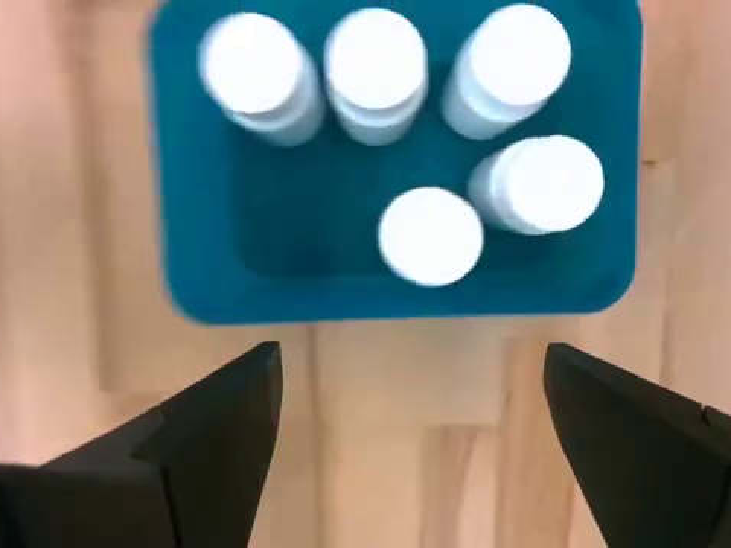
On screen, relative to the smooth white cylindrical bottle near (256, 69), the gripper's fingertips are lower.
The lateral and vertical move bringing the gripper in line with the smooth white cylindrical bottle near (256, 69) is 0.05 m to the left and 0.07 m up.
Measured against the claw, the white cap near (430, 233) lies right.
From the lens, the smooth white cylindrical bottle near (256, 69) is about 0.18 m away.
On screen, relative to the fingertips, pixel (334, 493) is lower.
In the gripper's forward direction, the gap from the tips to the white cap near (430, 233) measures 0.08 m.
